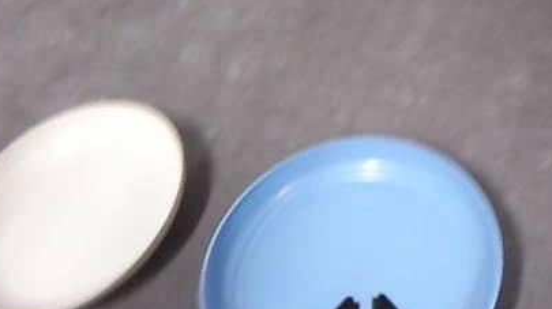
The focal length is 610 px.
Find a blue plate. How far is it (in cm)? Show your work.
Location: (361, 218)
Edge pixels: (210, 244), (495, 300)
Apparent size = √((495 − 210)² + (300 − 244)²) = 290 px
Real size ≈ 19.5 cm
Depth = focal length × real size / apparent size = 610 × 19.5 / 290 = 41.0 cm
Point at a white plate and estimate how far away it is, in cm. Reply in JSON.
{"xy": [74, 204], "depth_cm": 50.5}
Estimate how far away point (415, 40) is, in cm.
53.1
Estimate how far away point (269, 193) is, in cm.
45.0
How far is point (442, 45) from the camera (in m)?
0.52
